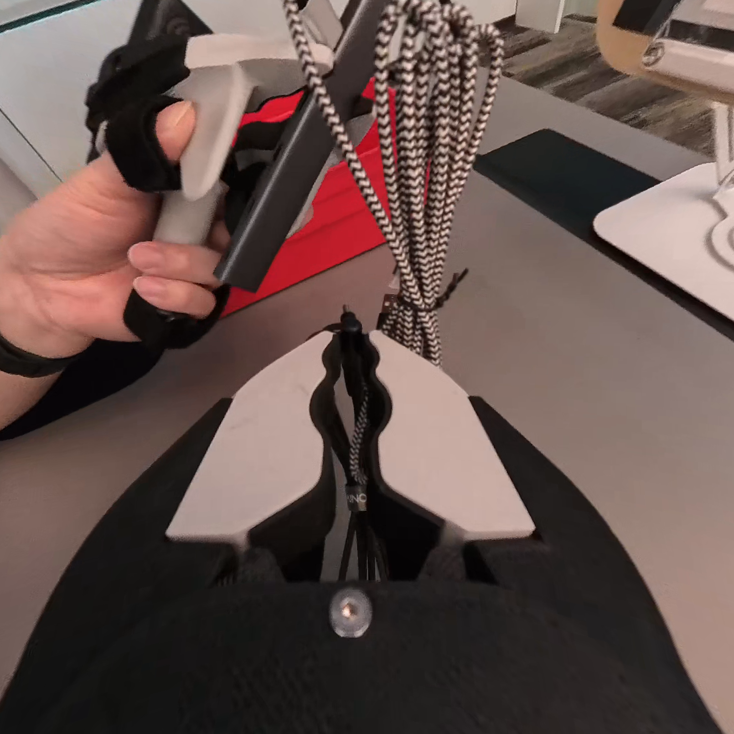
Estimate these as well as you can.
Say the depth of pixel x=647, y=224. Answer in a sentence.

I'd say 337 millimeters.

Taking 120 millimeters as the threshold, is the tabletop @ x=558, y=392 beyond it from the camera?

yes

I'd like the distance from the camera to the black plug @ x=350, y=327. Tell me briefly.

Roughly 132 millimeters from the viewpoint.

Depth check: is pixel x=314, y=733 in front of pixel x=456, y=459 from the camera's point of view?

yes

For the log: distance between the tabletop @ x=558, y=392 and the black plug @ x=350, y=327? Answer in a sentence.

It's about 198 millimeters.

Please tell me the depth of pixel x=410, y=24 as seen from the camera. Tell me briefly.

92 millimeters or so.

